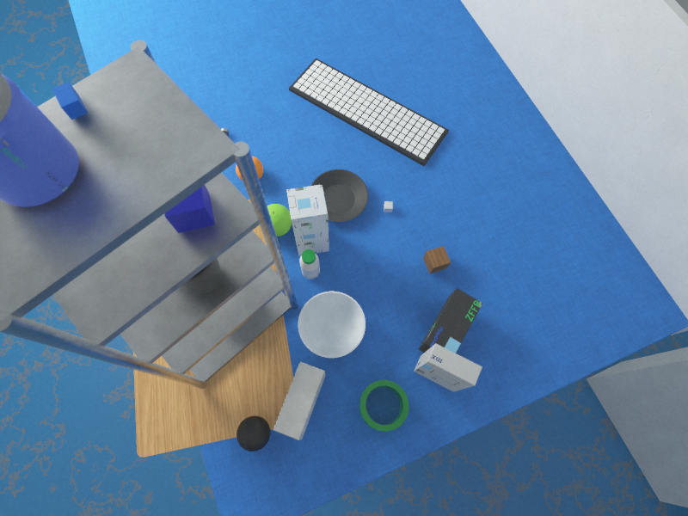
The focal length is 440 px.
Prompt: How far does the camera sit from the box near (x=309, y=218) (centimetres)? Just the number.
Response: 88

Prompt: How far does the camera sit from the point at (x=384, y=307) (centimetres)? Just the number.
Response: 102

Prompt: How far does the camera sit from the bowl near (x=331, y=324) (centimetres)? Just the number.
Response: 100

